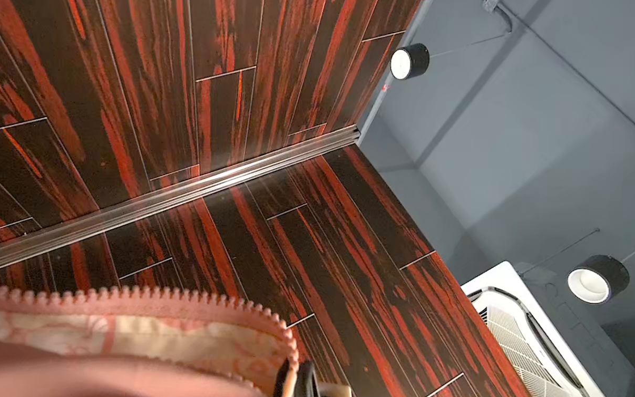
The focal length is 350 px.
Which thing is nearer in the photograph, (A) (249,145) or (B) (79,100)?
(B) (79,100)

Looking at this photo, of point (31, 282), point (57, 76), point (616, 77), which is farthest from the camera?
point (616, 77)

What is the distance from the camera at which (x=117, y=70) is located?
18.86 inches

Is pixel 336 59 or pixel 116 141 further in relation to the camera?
pixel 336 59

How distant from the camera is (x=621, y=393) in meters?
1.95

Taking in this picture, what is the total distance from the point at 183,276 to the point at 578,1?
8.561 feet

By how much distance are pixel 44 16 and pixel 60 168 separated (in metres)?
0.26

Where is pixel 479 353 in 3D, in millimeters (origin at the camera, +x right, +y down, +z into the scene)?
(328, 304, 777)

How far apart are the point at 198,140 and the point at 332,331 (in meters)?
0.45

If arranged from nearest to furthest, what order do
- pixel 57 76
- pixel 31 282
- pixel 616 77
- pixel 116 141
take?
pixel 57 76
pixel 116 141
pixel 31 282
pixel 616 77

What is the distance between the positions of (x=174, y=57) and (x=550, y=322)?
7.295ft

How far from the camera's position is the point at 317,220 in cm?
84.3

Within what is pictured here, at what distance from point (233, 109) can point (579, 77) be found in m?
2.42

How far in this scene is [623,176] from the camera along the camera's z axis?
231.1 cm

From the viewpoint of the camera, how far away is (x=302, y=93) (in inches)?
29.64

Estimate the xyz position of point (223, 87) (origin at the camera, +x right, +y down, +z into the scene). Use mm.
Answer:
(-168, -180, 616)

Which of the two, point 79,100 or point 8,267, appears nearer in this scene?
point 79,100

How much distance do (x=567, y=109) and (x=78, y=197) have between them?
8.946 feet

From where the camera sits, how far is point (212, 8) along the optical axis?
493mm

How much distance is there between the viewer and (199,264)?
0.72 m

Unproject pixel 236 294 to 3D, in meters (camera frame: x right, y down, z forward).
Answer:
(-0.169, 0.186, 0.705)

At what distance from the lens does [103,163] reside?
1.952 feet

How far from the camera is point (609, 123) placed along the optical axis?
2.31 meters
